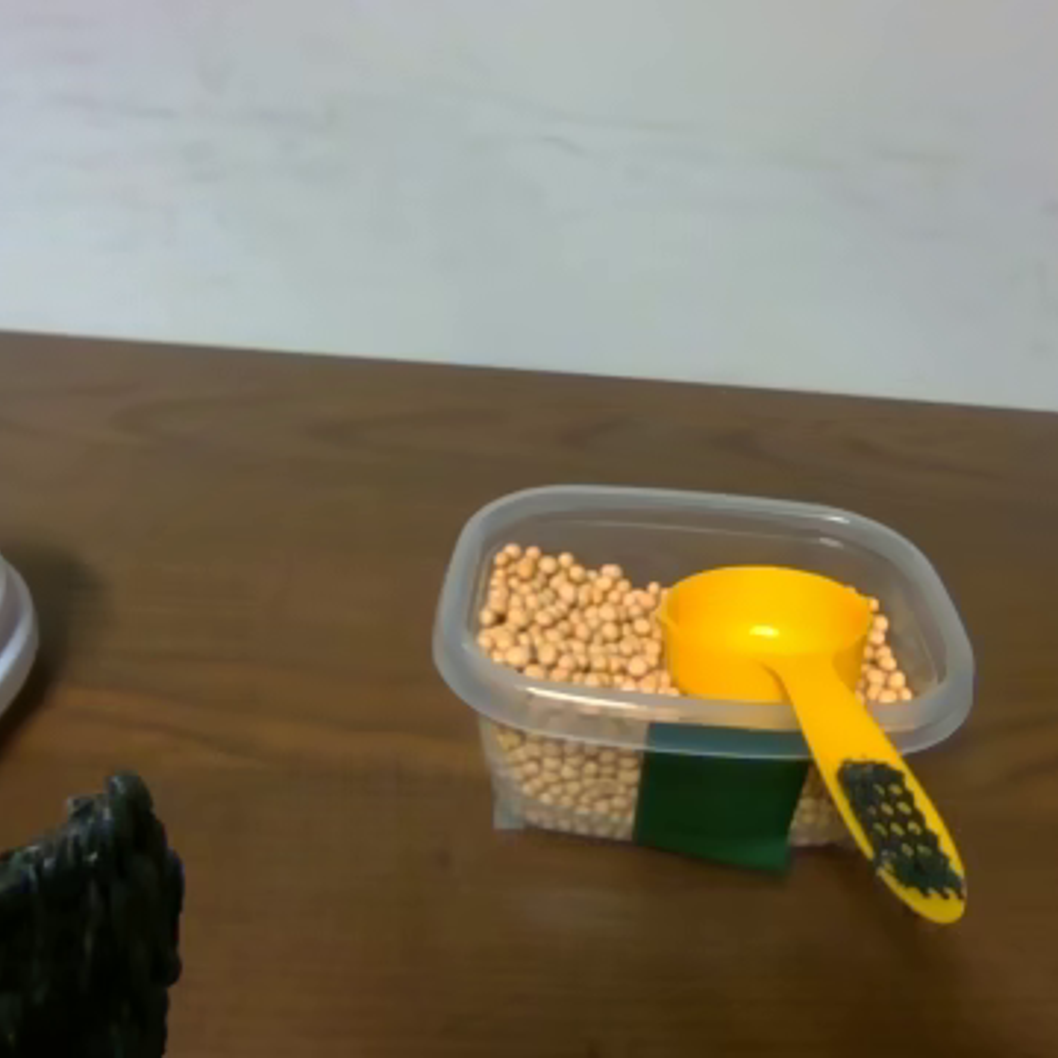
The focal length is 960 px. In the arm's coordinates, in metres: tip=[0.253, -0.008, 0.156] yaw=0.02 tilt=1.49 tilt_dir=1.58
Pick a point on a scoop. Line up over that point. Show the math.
Scoop: pixel (786, 662)
Spot straight below the gripper: below the image
Error right in the image ≈ 0.052 m
Error up in the image ≈ 0.148 m
Image right, in the arm's axes = (cos(yaw), sin(yaw)) = (cos(0.02), sin(0.02)) = (1.000, 0.020)
Image up, in the arm's axes = (-sin(yaw), cos(yaw)) = (-0.020, 1.000)
Move = error right * image right + error up * image up = 0.052 * (1.000, 0.020) + 0.148 * (-0.020, 1.000) = (0.049, 0.149) m
Target = tip + move = (0.253, -0.008) + (0.049, 0.149) = (0.302, 0.141) m
Distance to move = sqrt(0.049^2 + 0.149^2) = 0.157 m
Lined up before moving (within 0.02 m)? 0.157 >= 0.02, so no
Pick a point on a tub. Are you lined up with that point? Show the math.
Tub: pixel (718, 794)
Spot straight below the gripper: below the image
Error right in the image ≈ 0.038 m
Error up in the image ≈ 0.135 m
Image right, in the arm's axes = (cos(yaw), sin(yaw)) = (cos(0.02), sin(0.02)) = (1.000, 0.020)
Image up, in the arm's axes = (-sin(yaw), cos(yaw)) = (-0.020, 1.000)
Move = error right * image right + error up * image up = 0.038 * (1.000, 0.020) + 0.135 * (-0.020, 1.000) = (0.035, 0.136) m
Target = tip + move = (0.253, -0.008) + (0.035, 0.136) = (0.288, 0.128) m
Distance to move = sqrt(0.035^2 + 0.136^2) = 0.140 m
Lined up (within 0.02 m)? 0.140 >= 0.02, so no
